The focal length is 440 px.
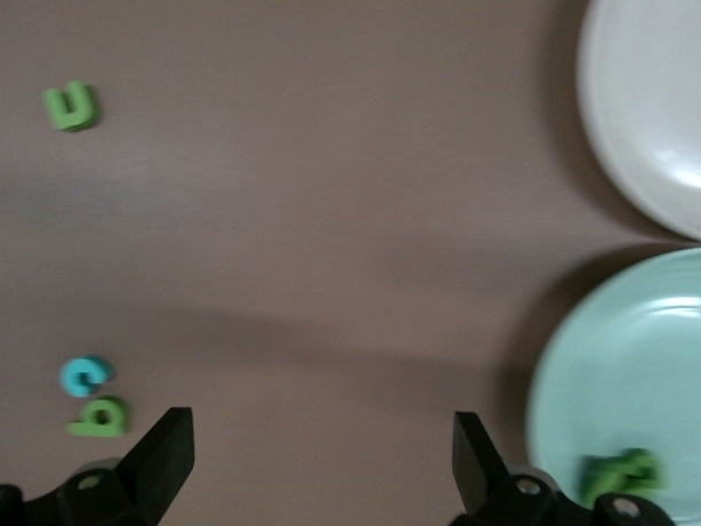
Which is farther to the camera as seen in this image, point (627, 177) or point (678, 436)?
point (678, 436)

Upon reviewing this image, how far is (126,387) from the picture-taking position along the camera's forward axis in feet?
0.92

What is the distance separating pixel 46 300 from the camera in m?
0.28

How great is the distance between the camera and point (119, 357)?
0.28m

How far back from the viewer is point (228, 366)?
278mm

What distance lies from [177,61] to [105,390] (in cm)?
20.9

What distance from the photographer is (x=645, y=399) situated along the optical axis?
268 mm

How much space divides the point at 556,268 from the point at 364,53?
17.2 centimetres

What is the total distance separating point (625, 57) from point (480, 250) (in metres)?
0.14

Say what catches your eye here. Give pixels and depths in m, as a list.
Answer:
- beige plate (655, 102): 0.253 m
- green plate (655, 375): 0.267 m
- cyan letter (85, 375): 0.279 m
- green letter (98, 418): 0.280 m

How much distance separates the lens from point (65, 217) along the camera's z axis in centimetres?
27.0

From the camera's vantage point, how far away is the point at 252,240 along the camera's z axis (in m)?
0.27

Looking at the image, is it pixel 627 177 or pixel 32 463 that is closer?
pixel 627 177

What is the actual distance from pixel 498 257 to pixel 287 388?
0.15 metres

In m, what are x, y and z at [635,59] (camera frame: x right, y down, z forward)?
(0.163, -0.116, 0.251)

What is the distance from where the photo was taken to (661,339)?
0.866 ft

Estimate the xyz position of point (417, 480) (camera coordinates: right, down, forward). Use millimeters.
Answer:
(43, 140, 282)
